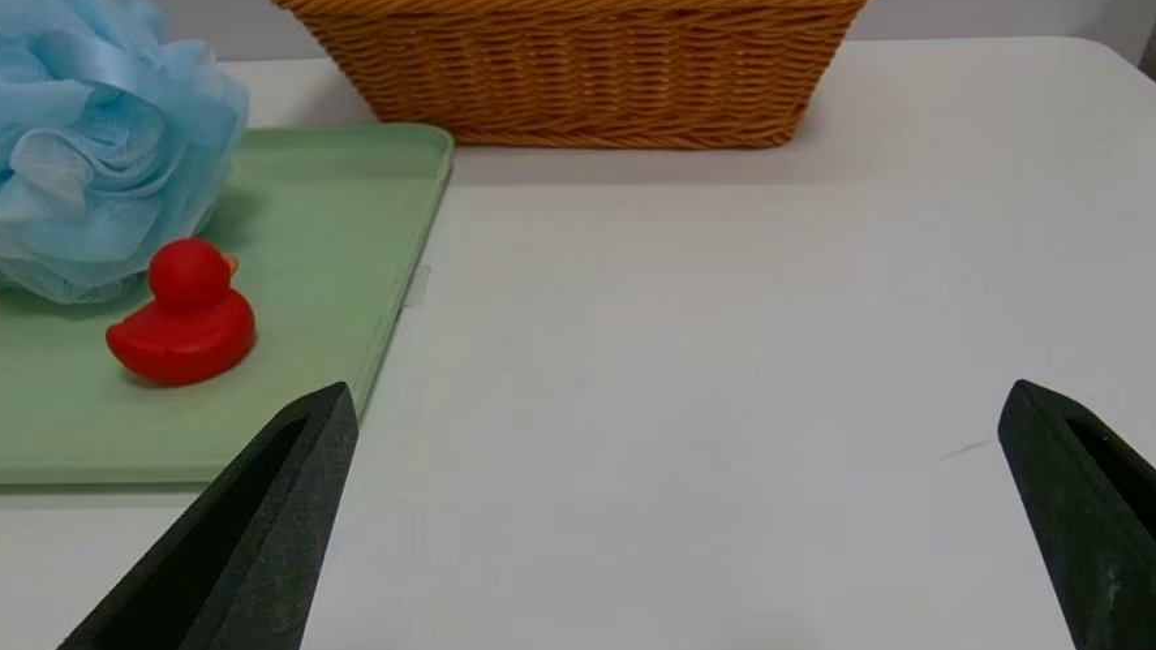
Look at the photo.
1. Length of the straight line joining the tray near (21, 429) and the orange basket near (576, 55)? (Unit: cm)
approximately 28.5 centimeters
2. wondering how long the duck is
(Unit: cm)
approximately 5.3 centimeters
